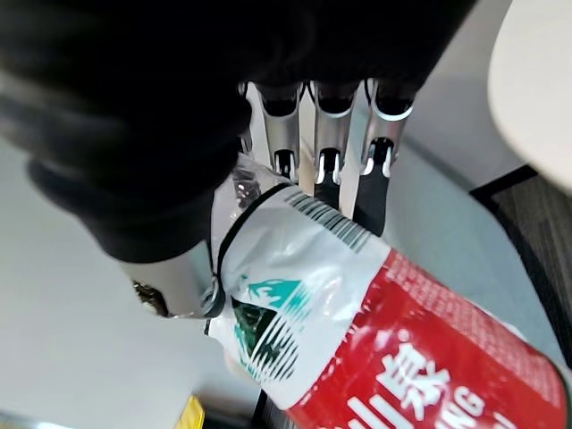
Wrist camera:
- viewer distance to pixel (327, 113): 12 centimetres.
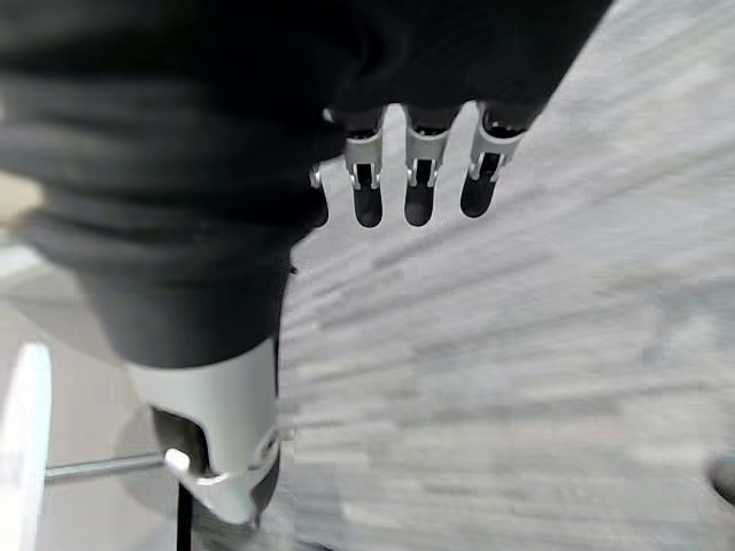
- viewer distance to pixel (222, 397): 7 centimetres.
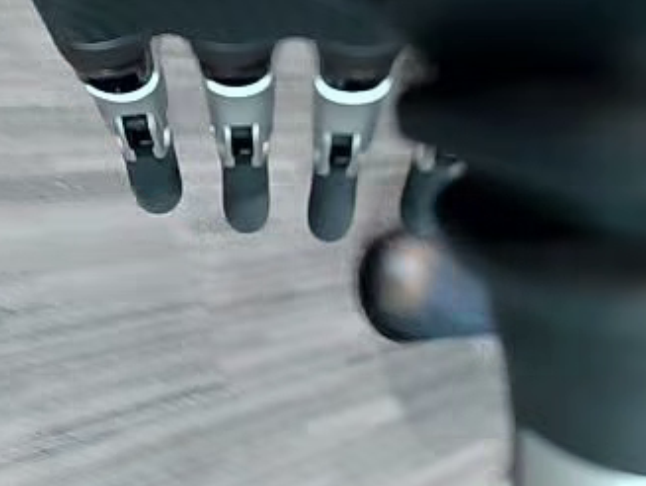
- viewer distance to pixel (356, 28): 9 centimetres.
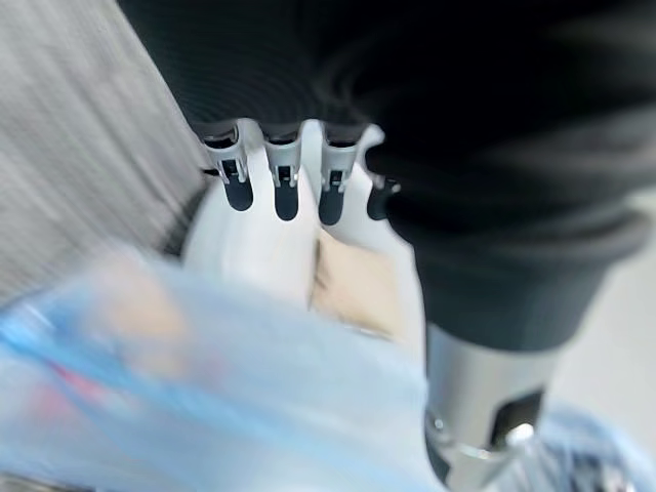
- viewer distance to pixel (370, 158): 6 centimetres.
